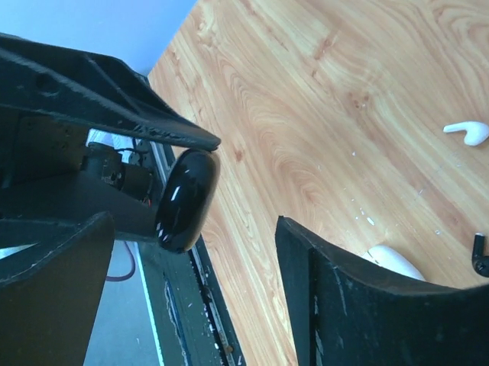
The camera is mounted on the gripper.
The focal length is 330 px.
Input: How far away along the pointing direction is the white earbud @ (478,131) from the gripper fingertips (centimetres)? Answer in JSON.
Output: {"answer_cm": 11}
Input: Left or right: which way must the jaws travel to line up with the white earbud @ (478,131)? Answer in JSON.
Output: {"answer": "right"}
